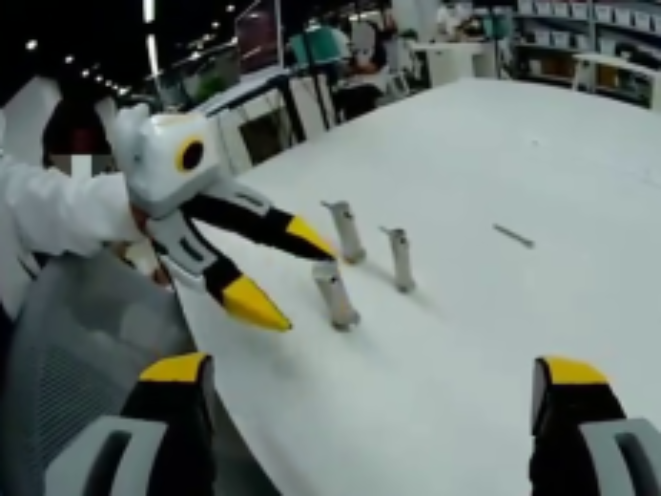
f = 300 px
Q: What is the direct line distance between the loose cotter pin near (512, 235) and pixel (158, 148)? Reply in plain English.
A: 33.2 cm
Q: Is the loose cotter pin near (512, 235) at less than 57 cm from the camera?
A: Yes.
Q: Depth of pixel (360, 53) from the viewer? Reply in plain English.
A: Roughly 212.2 cm.
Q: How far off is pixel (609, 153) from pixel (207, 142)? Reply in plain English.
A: Around 59.3 cm.
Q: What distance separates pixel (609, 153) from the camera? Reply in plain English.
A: Pixel (609, 153) sits about 32.7 cm away.
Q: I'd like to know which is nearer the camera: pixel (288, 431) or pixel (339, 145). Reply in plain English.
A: That's pixel (288, 431).
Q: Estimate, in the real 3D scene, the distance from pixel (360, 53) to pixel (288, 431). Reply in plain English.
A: Around 263.9 cm.
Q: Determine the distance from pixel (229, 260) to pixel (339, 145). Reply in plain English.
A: roughly 48.0 cm
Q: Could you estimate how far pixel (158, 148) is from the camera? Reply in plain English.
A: Roughly 17.3 cm from the viewpoint.
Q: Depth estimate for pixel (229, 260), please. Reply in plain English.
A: Pixel (229, 260) sits about 20.2 cm away.
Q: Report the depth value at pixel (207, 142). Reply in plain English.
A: Around 19.7 cm.
